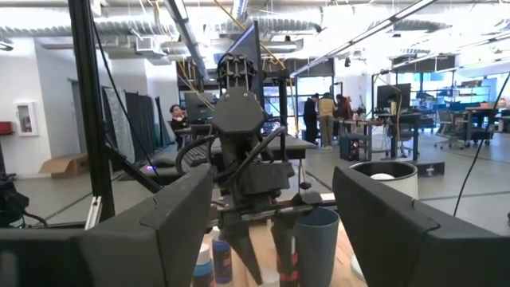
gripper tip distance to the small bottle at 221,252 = 37.8 centimeters.
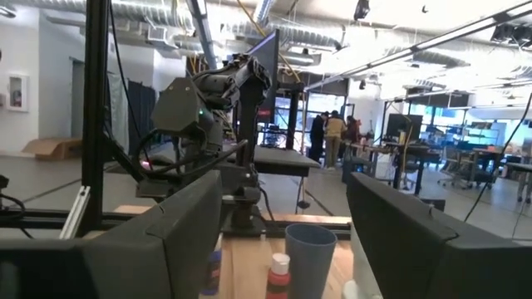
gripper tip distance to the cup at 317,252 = 32.8 centimeters.
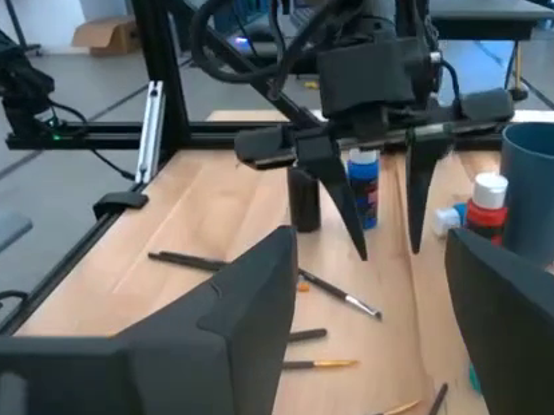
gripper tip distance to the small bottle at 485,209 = 28.1 centimeters.
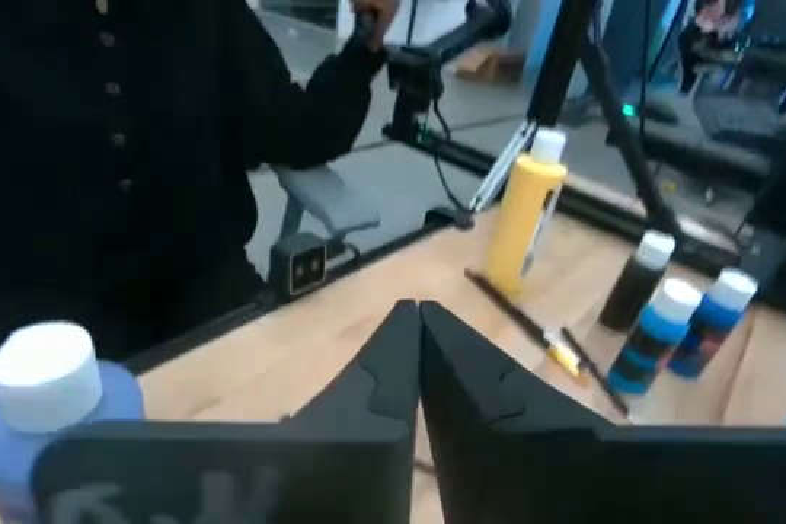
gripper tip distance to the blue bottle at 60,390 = 10.9 centimeters.
